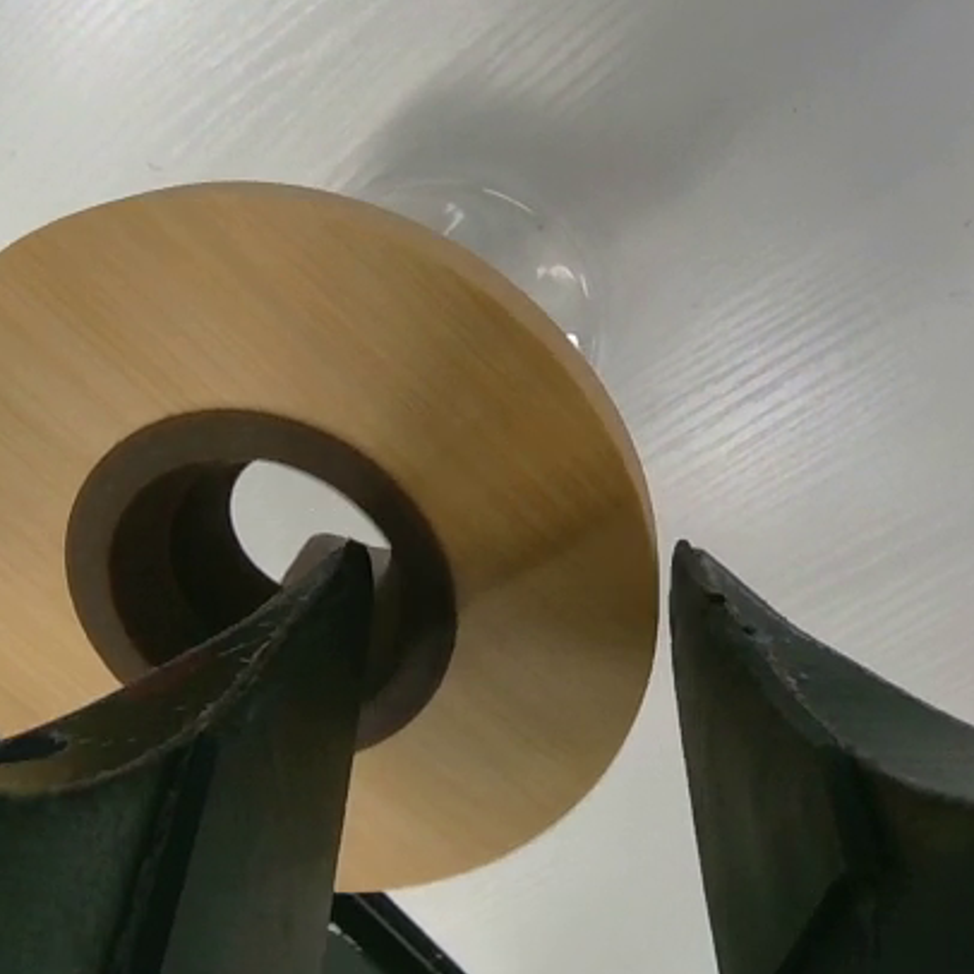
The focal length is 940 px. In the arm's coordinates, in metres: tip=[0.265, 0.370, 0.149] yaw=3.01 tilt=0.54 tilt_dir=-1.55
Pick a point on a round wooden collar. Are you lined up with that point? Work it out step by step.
Round wooden collar: pixel (171, 337)
Spot straight below the gripper: (523, 567)
Error right in the picture ≈ -0.046 m
Error up in the picture ≈ 0.039 m
Picture right, in the arm's axes = (cos(yaw), sin(yaw)) = (cos(3.01), sin(3.01)) = (-0.991, 0.131)
Picture up, in the arm's axes = (-sin(yaw), cos(yaw)) = (-0.131, -0.991)
Move = error right * picture right + error up * picture up = -0.046 * (-0.991, 0.131) + 0.039 * (-0.131, -0.991) = (0.040, -0.045) m
New position = tip + move = (0.265, 0.370) + (0.040, -0.045) = (0.305, 0.325) m
Distance to move = sqrt(0.040^2 + (-0.045)^2) = 0.060 m
Lined up (within 0.02 m)? 0.060 >= 0.02, so no
